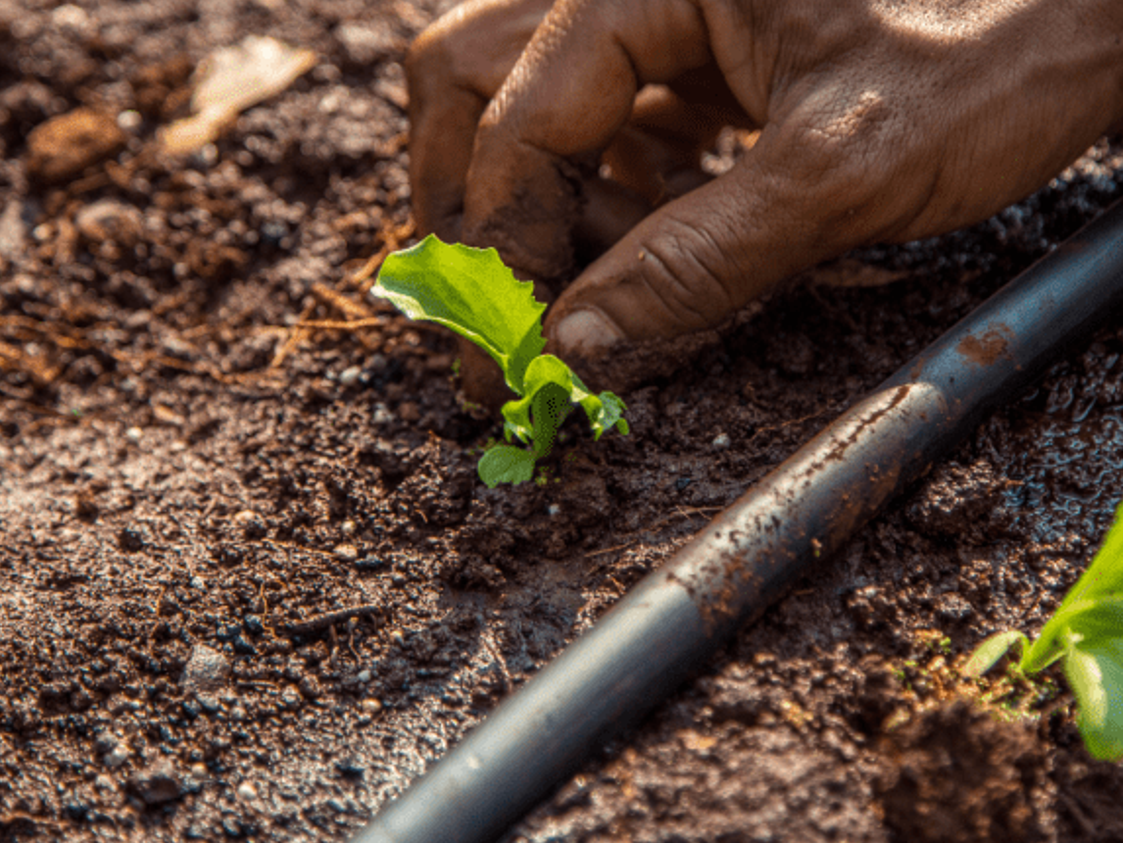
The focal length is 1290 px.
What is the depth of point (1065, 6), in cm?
23.9
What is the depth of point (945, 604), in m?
0.22
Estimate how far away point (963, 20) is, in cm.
23.4
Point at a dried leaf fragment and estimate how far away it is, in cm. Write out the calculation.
Location: (234, 89)
Edge pixels: (161, 146), (300, 48)
Size in pixels = √((300 − 161)² + (146 − 48)²) = 170 px
Real size ≈ 4.4 cm
Depth = focal length × real size ÷ size in pixels = 1290 × 4.4 ÷ 170 = 33.4 cm
